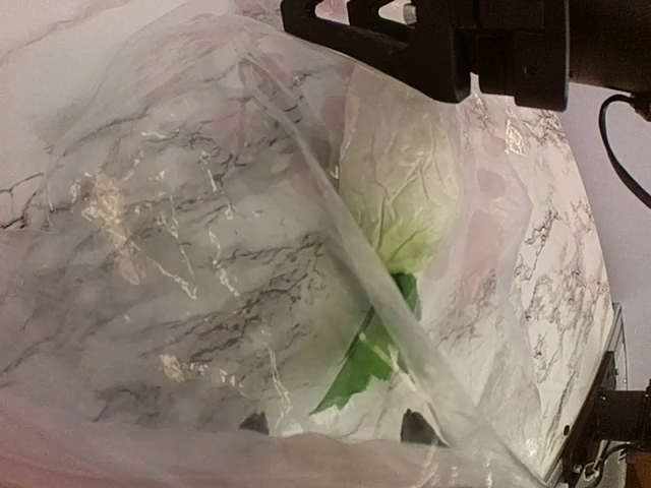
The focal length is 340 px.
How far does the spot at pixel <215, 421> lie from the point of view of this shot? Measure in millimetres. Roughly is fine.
around 111 millimetres
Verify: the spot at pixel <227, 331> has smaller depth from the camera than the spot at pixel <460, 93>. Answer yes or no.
no
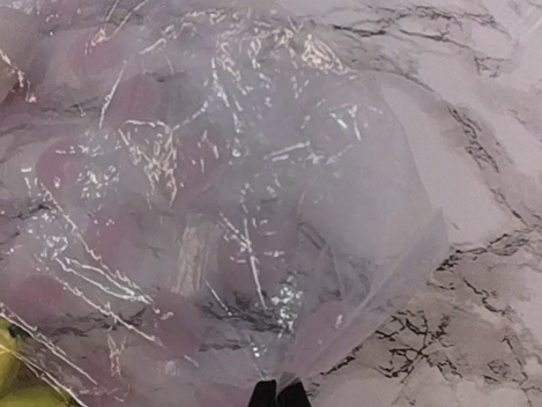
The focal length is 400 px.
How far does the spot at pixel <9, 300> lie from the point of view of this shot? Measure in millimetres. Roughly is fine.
around 133 millimetres
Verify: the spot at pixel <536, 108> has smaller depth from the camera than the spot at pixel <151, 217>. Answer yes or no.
no
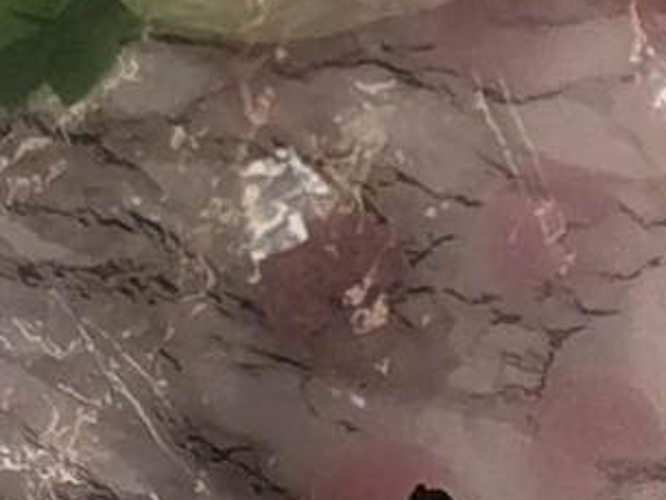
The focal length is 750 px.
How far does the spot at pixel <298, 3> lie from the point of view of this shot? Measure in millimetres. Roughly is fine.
around 102 millimetres
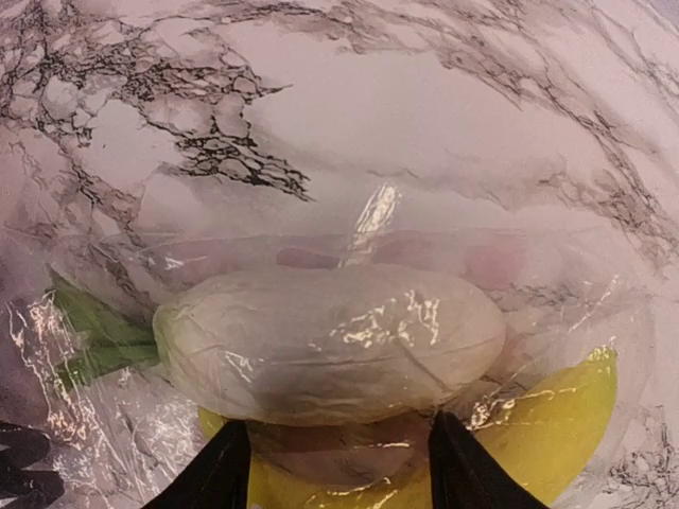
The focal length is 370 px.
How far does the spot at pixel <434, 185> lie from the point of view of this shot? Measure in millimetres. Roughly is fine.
around 158 millimetres
